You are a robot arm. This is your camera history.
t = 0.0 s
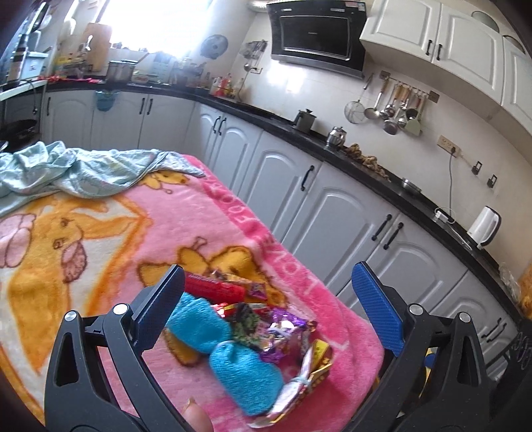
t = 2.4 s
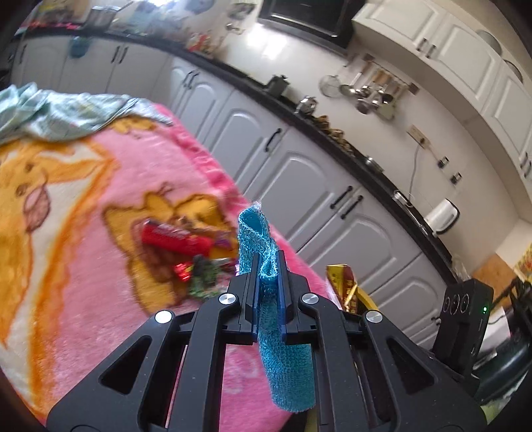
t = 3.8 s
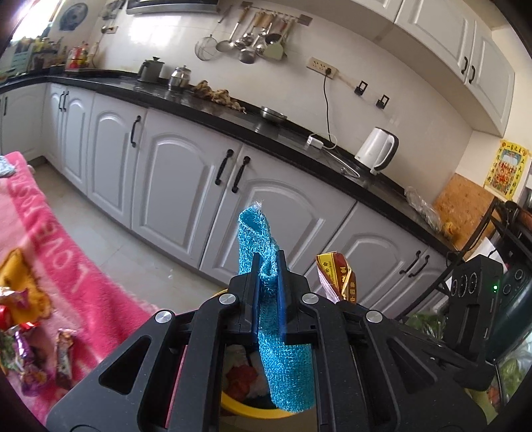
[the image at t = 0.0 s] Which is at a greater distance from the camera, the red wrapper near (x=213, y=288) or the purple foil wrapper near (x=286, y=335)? red wrapper
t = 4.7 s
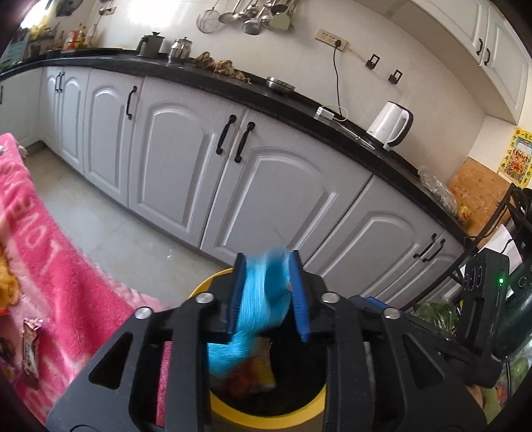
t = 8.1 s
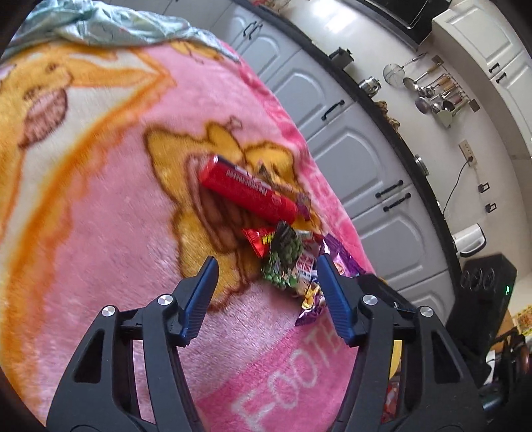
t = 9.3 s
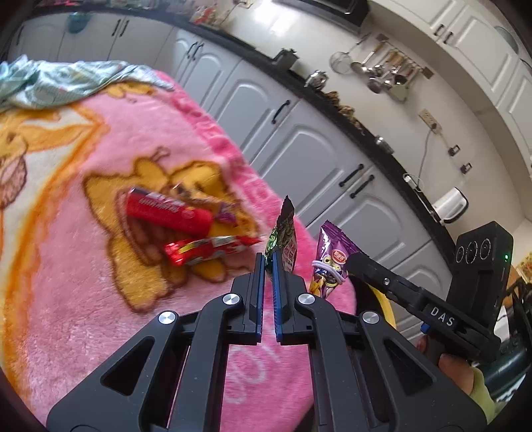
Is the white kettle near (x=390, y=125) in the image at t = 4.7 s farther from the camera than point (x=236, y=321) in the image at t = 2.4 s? Yep
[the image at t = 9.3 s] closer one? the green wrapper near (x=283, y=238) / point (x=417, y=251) green wrapper near (x=283, y=238)
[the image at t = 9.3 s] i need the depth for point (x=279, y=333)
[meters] 0.06
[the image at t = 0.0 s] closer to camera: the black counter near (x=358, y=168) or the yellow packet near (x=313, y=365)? yellow packet
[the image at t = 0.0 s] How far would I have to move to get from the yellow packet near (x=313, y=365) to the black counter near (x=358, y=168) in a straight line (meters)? 0.72
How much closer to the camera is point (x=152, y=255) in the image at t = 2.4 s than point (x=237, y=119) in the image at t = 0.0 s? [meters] 0.94
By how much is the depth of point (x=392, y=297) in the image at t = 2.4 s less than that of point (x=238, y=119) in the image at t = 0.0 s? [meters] 0.41
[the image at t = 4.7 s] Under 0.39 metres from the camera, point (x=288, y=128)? Nope
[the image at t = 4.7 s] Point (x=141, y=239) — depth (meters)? 0.83
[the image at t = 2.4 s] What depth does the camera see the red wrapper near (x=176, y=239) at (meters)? 0.23
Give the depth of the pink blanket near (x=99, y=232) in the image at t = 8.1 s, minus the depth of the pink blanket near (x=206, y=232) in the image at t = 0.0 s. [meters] -0.28
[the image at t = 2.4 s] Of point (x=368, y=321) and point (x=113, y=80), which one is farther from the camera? point (x=113, y=80)
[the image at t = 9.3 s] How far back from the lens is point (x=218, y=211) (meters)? 0.24
